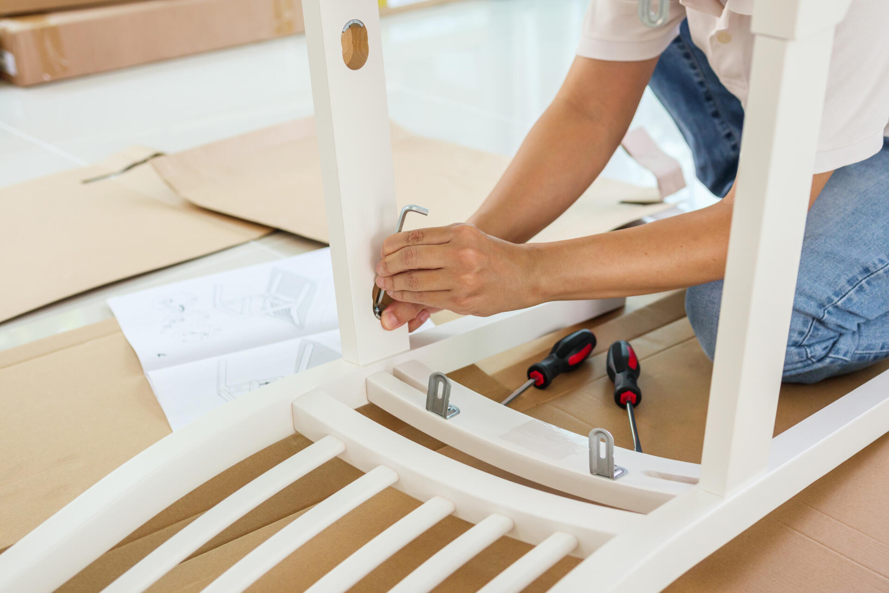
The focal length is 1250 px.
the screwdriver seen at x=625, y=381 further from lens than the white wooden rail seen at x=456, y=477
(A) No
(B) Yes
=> B
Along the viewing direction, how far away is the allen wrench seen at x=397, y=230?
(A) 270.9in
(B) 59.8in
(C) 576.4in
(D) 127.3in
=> B
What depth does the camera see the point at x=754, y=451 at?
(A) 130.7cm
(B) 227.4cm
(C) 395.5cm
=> A
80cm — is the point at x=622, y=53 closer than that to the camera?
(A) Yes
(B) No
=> B
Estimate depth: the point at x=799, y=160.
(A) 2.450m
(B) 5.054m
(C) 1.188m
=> C
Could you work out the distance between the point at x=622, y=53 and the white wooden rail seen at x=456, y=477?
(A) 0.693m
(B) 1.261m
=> A
